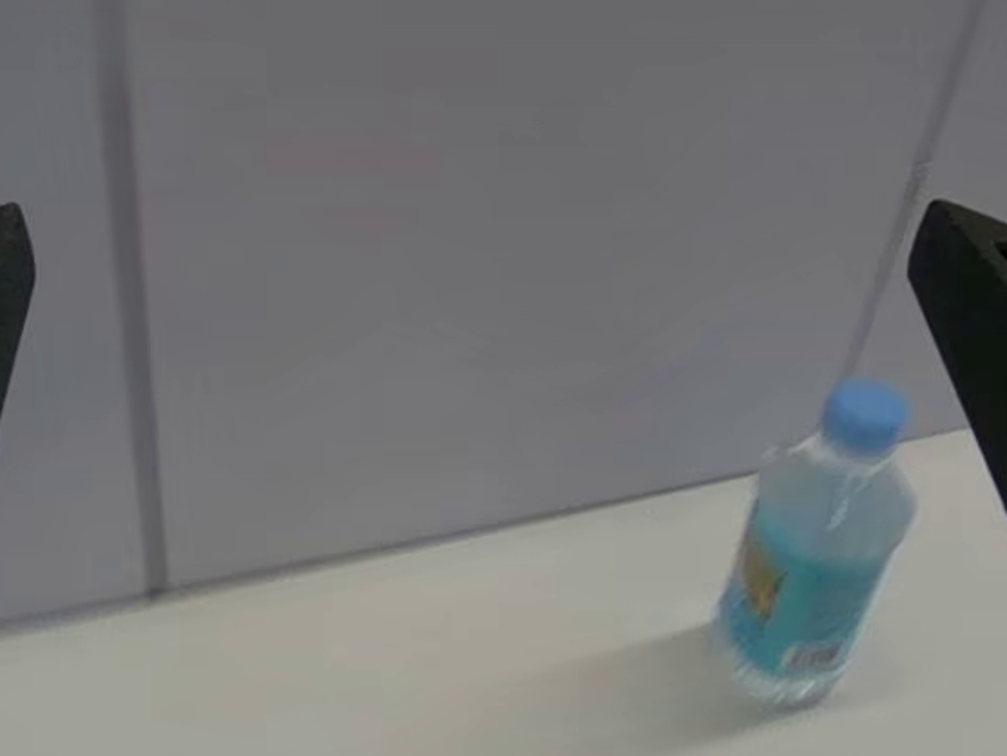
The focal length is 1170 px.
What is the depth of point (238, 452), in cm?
57.8
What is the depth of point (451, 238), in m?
0.54
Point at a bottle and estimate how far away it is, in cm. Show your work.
Position in the image: (815, 568)
Edges: (751, 508), (884, 569)
Apparent size = √((884 - 751)² + (569 - 508)²) = 146 px
Real size ≈ 6.1 cm
Distance = focal length · real size / apparent size = 1170 · 6.1 / 146 = 48.9 cm
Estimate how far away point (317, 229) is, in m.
0.51
